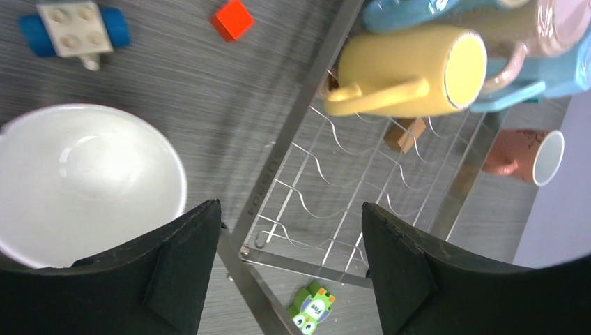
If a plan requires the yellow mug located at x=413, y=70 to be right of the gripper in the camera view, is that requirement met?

yes

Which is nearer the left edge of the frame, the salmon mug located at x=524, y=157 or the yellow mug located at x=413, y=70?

the yellow mug

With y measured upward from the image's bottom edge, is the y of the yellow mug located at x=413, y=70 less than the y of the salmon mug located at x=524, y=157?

no

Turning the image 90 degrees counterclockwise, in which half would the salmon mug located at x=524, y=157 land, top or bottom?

top

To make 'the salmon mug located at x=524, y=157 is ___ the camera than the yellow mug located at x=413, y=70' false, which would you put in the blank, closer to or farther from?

closer to

